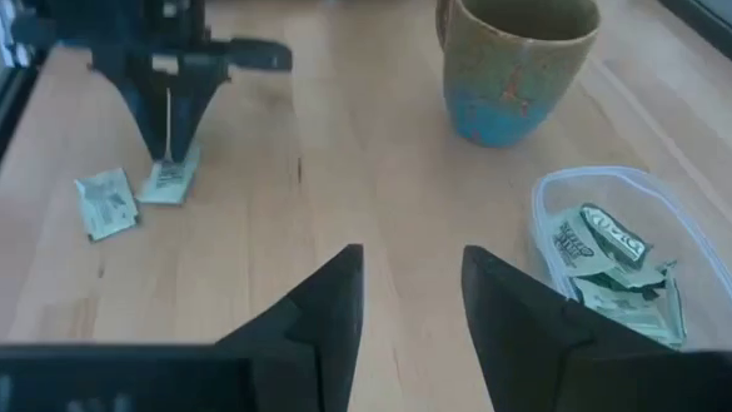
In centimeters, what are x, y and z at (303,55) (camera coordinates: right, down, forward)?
(-6.4, -15.5, 41.7)

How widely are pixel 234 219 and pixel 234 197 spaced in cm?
2.1

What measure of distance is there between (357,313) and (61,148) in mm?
357

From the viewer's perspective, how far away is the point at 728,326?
0.761 feet

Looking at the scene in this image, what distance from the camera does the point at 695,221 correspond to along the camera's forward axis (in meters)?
0.305

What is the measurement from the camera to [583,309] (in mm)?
69

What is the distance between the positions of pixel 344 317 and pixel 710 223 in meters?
0.356

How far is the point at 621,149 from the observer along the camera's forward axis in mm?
348

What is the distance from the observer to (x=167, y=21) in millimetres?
249

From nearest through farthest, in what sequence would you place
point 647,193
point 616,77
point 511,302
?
point 511,302 → point 647,193 → point 616,77

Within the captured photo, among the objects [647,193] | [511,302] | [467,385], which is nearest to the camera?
[511,302]

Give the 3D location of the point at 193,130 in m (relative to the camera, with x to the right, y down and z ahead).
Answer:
(-0.132, -0.057, 0.312)

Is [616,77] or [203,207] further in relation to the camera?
[616,77]

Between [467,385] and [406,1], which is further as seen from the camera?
[406,1]

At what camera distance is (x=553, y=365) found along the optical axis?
0.202 feet

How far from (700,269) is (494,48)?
194 mm

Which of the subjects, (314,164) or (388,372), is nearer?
(388,372)

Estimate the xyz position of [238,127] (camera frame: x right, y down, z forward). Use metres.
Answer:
(-0.111, -0.069, 0.354)

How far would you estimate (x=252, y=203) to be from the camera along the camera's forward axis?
307 mm

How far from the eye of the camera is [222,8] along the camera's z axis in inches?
18.41

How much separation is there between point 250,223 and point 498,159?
0.206 m

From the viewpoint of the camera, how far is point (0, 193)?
309 millimetres

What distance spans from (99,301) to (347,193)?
178 mm
